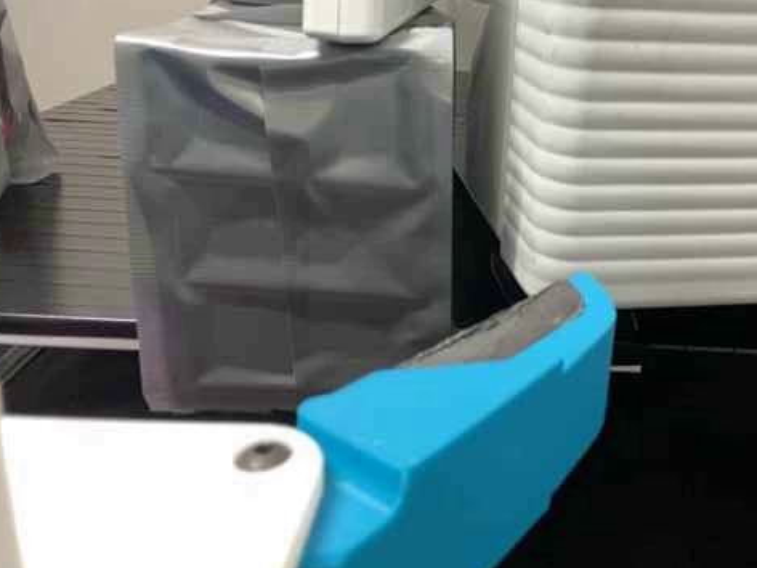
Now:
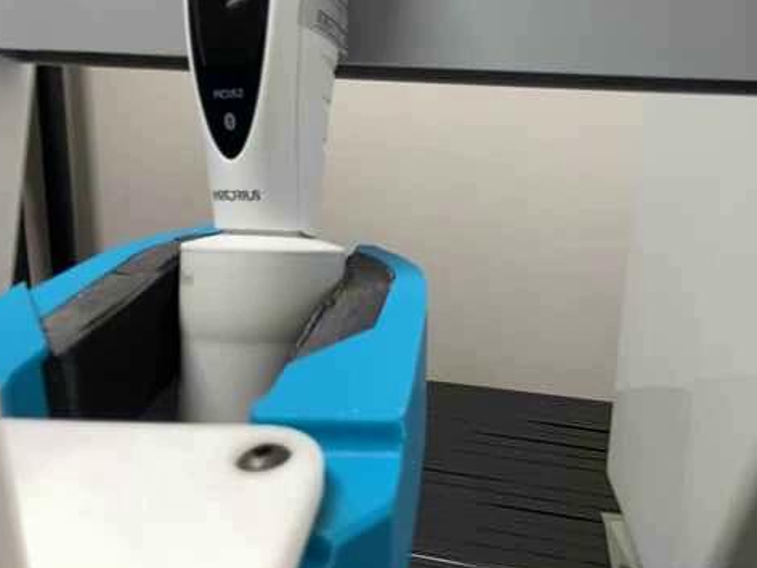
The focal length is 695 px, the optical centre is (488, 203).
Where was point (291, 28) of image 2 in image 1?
out of view
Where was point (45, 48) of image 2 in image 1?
out of view
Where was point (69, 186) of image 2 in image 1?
out of view
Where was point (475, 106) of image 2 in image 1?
out of view
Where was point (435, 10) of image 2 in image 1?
out of view
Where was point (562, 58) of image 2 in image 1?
out of view
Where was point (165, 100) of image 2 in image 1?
out of view
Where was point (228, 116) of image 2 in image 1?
out of view
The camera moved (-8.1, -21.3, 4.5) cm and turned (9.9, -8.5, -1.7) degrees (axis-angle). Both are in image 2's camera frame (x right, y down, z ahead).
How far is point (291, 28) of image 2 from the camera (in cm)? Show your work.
In image 1: out of view, so can't triangulate
Estimated depth ≈ 12.7 cm
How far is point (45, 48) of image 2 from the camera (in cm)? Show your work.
In image 1: out of view, so can't triangulate
Estimated depth ≈ 21.4 cm
